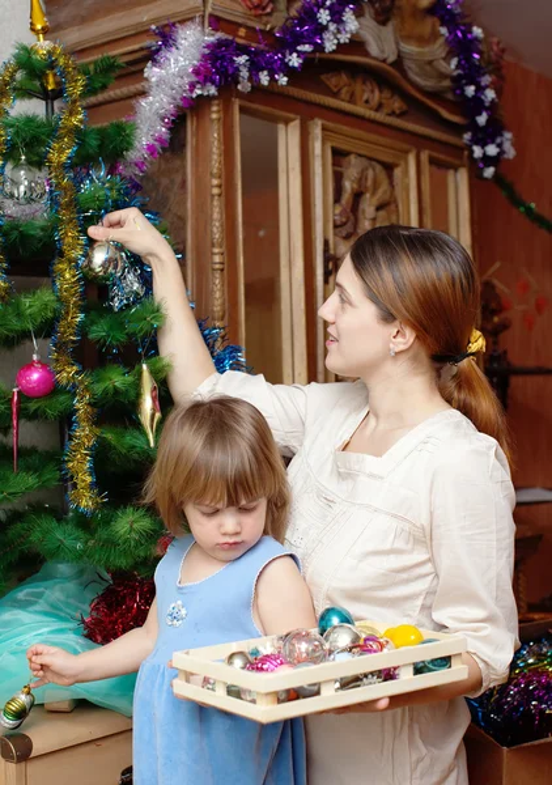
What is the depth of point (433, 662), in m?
1.34
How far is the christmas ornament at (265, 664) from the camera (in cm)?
124.4
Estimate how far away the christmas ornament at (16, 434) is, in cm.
176.6
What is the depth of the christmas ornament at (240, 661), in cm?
126.0
